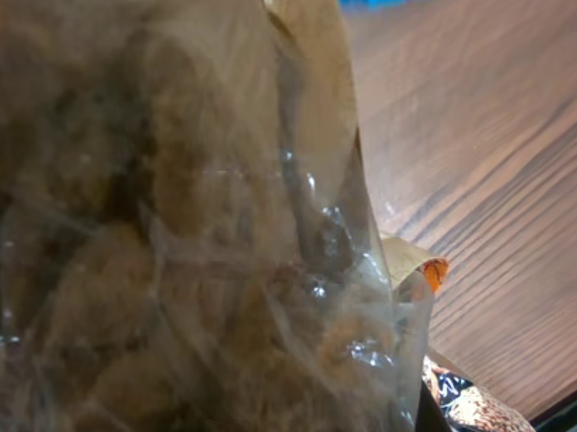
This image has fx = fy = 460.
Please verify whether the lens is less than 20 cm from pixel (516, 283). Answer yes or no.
No.
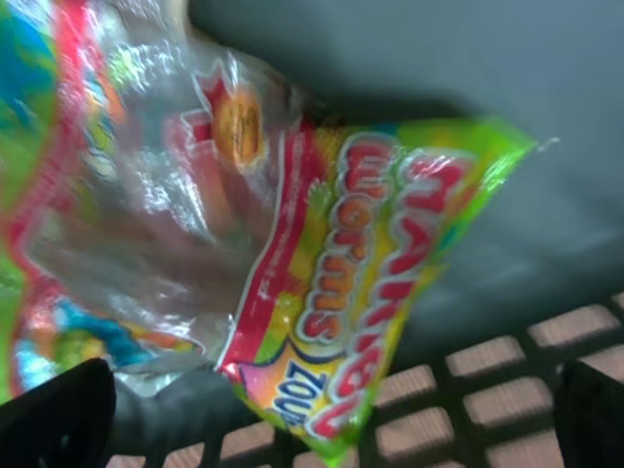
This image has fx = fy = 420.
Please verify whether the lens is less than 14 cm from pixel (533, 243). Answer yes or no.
No.
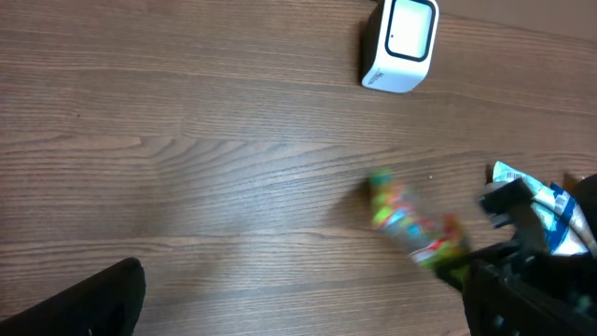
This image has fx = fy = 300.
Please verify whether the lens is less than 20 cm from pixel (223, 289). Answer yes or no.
No.
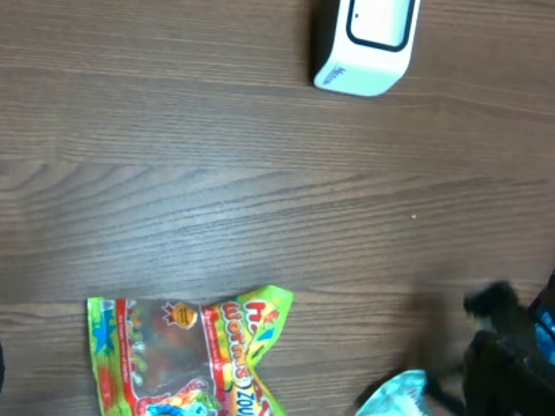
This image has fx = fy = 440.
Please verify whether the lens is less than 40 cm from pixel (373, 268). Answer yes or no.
No.
